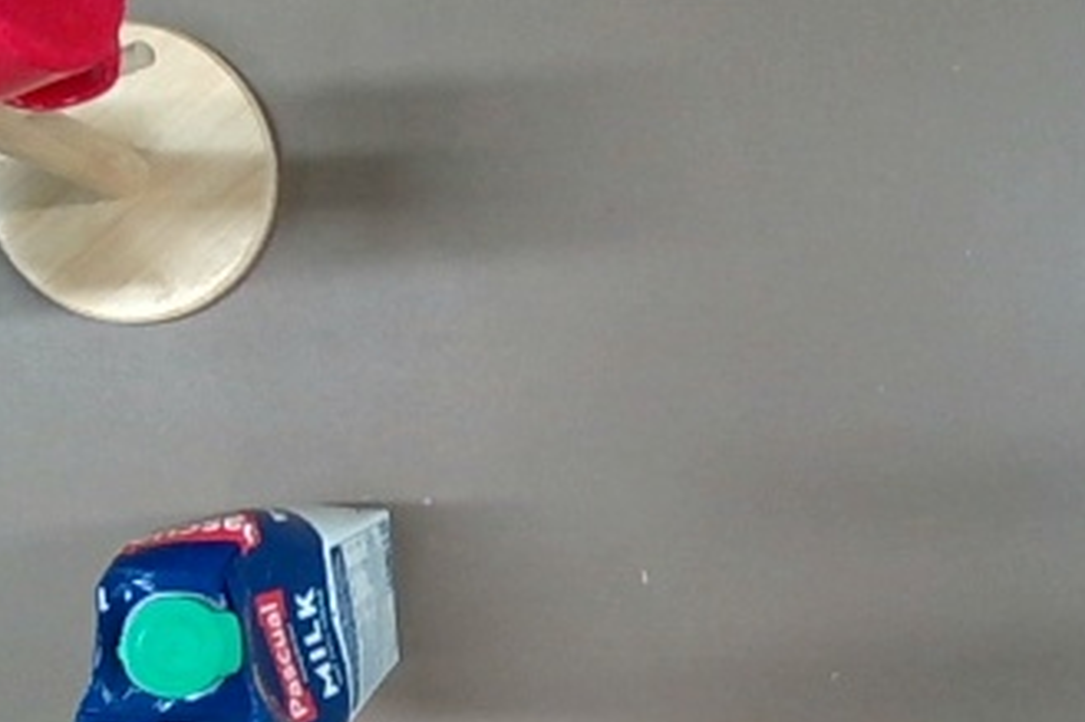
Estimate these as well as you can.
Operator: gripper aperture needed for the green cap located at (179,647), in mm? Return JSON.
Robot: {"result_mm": 36}
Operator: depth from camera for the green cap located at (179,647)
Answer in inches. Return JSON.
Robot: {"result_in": 15.2}
